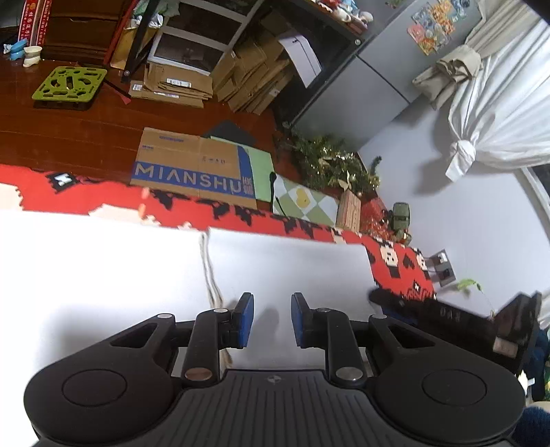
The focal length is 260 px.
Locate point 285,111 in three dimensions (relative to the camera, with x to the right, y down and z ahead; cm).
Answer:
(5.9, -76.4, 139.7)

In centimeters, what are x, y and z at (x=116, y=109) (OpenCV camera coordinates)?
(-67.1, -54.7, 82.1)

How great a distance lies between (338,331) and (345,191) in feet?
4.375

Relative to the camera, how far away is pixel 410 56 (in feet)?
3.088

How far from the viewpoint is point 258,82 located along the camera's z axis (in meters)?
1.138

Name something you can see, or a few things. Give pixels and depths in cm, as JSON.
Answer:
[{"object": "red patterned cloth", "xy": [79, 187], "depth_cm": 16.8}, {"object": "white garment", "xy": [114, 271], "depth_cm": 15.6}]

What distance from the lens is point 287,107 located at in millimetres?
1376

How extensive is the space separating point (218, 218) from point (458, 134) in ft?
4.417

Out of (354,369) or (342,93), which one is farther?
(342,93)

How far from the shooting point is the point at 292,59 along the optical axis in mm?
1025

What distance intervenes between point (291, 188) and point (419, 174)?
782mm

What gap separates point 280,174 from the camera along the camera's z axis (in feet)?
3.940

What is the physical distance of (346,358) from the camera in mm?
65

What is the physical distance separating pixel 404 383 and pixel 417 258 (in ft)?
1.511

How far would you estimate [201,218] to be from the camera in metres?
0.227

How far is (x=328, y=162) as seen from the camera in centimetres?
135.3

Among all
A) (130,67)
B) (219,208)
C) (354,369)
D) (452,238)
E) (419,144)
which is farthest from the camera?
(419,144)

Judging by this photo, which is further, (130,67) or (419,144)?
(419,144)
